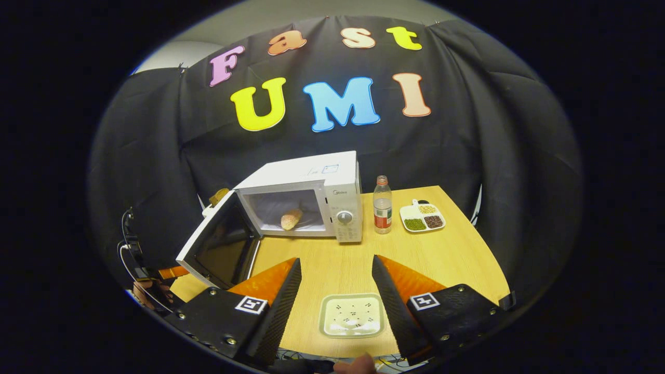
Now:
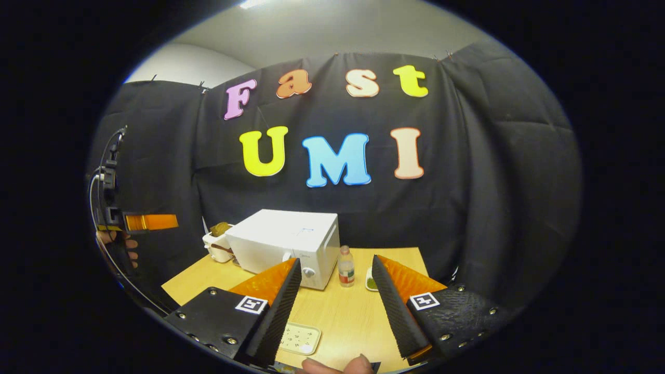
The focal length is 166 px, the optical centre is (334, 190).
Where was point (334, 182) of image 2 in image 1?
[342, 123]
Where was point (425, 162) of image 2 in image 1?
[430, 102]
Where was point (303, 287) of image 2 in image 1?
[336, 244]
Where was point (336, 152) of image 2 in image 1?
[341, 95]
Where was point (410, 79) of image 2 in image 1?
[403, 36]
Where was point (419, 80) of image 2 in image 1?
[411, 37]
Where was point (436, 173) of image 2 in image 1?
[441, 114]
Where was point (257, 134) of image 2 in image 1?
[251, 89]
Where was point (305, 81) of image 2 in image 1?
[299, 38]
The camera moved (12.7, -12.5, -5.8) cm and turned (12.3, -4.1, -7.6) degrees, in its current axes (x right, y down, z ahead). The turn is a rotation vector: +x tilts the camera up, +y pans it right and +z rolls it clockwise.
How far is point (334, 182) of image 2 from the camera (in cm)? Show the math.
Same point in image 1: (342, 123)
Lens distortion: too large to triangulate
Depth by eye ~ 81.3 cm
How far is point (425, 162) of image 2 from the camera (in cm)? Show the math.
Same point in image 1: (430, 102)
Lens distortion: too large to triangulate
Depth by eye ~ 72.8 cm
